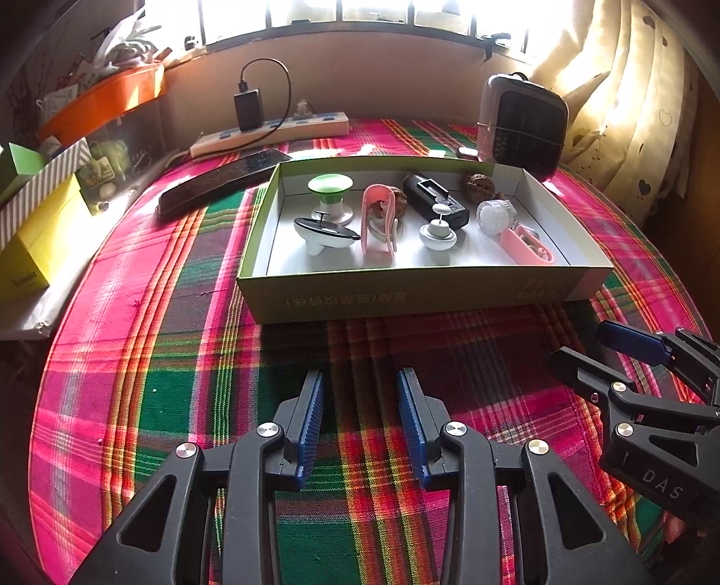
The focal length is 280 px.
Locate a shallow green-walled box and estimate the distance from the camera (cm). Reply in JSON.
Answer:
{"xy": [418, 294], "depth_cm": 13.8}

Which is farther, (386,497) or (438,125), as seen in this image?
(438,125)

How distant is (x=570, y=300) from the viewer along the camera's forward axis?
0.521ft

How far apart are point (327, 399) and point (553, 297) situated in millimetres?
155

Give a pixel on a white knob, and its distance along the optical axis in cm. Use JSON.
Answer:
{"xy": [437, 231], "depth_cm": 17.5}

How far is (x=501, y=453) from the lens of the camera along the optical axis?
6.8 centimetres

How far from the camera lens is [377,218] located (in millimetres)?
180

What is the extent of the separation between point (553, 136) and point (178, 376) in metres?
0.428

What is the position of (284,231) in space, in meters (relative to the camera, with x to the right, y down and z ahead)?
(-0.058, -0.056, 0.200)

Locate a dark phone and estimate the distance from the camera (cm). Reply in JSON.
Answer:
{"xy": [220, 182], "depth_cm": 24.9}

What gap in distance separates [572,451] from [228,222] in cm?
29.5

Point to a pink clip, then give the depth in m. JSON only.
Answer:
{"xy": [378, 194], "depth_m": 0.175}

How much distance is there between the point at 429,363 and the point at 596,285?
14.3 centimetres

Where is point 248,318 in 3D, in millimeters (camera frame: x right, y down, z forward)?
(-65, 7, 153)

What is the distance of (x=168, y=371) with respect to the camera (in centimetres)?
12.9

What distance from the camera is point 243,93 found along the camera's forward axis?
0.985ft

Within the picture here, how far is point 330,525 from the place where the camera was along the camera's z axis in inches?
3.44

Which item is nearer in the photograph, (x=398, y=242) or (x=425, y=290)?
(x=425, y=290)

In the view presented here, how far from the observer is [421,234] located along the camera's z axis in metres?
0.179

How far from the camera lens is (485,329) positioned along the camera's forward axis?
0.486 feet

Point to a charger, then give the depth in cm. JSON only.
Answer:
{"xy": [248, 110], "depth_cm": 32.3}

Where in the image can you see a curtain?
(630, 104)

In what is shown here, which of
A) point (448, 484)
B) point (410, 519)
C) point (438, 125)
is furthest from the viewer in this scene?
point (438, 125)
